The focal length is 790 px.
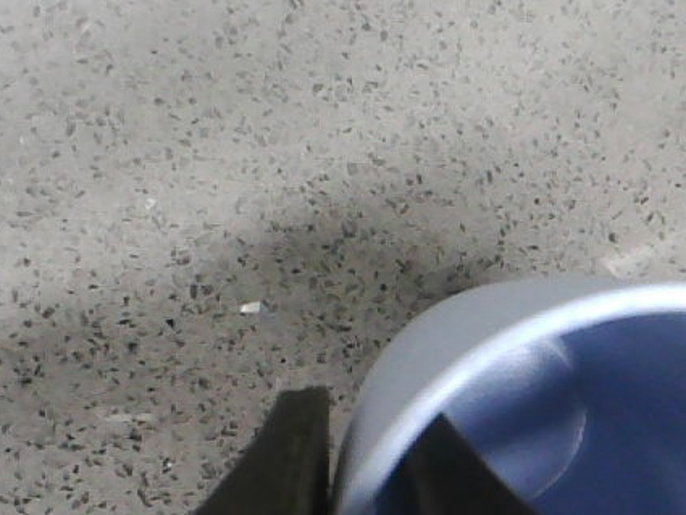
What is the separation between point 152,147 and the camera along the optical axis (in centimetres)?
20.1

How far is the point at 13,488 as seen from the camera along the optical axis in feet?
0.599

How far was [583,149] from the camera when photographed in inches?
8.73

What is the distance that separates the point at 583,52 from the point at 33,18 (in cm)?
14.9

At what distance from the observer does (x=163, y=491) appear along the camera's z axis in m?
0.188

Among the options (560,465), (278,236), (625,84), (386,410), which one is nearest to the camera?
(386,410)

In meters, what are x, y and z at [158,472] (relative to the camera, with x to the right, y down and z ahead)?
(-0.044, 0.051, 0.188)

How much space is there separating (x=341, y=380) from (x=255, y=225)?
45 millimetres

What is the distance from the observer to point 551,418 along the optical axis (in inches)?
7.09

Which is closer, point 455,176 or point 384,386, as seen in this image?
point 384,386

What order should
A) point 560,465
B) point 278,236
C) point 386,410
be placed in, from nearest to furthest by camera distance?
1. point 386,410
2. point 560,465
3. point 278,236

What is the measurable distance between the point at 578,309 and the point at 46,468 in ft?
0.457

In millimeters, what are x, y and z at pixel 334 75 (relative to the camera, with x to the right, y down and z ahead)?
(-2, -49, 213)

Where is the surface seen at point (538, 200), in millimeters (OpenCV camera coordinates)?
(54, -15, 217)

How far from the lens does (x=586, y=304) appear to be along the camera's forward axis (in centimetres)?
9.3

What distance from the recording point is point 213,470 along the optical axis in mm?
190

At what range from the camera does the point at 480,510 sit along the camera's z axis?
0.275 ft

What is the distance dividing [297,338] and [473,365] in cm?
11.0

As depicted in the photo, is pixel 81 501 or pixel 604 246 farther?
pixel 604 246

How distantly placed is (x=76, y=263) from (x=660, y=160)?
0.528 ft

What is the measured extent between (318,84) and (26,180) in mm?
77

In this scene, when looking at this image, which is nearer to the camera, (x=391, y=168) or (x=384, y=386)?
(x=384, y=386)

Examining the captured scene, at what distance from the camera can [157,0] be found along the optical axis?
208mm
